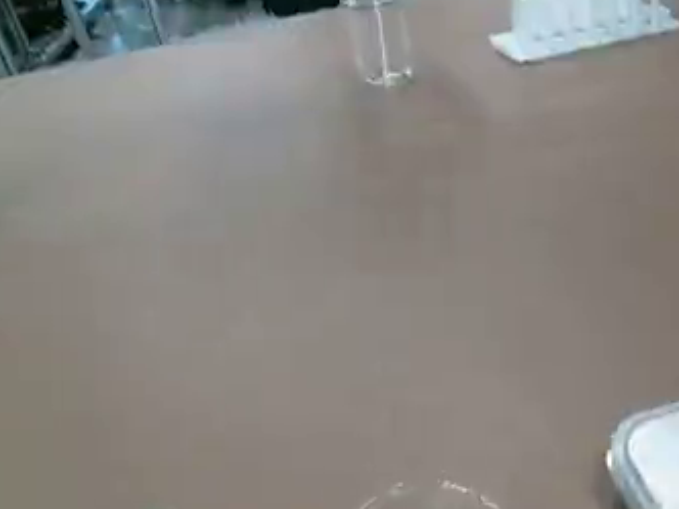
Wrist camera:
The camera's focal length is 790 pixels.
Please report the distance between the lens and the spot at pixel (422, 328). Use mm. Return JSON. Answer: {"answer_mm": 498}
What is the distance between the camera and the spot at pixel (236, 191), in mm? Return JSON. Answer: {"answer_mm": 746}
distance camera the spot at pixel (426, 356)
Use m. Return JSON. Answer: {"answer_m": 0.472}
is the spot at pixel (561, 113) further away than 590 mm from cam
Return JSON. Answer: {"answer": true}
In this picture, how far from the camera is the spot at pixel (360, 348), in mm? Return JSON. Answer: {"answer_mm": 493}
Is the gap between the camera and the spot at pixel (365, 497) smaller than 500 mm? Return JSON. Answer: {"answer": true}
